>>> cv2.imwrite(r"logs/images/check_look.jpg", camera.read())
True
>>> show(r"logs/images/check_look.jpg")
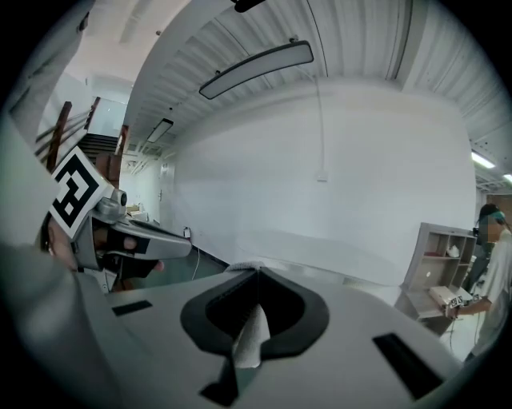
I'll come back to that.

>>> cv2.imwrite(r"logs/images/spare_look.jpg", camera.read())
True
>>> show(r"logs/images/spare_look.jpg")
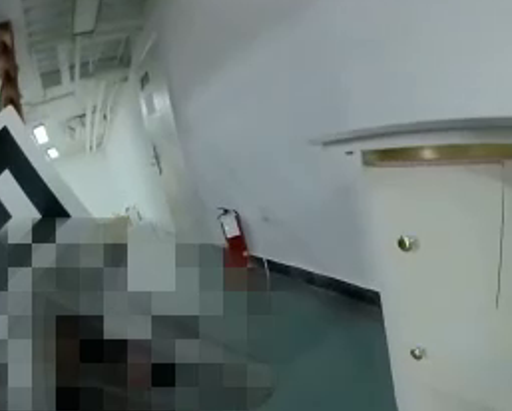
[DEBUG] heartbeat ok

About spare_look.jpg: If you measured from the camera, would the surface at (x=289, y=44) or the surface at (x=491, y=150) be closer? Closer: the surface at (x=491, y=150)
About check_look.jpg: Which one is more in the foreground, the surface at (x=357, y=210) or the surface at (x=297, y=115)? The surface at (x=357, y=210), I think.
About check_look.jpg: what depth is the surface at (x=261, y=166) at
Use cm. Roughly 131.4cm from the viewpoint.
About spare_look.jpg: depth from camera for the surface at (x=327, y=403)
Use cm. Estimated at 79.7cm.
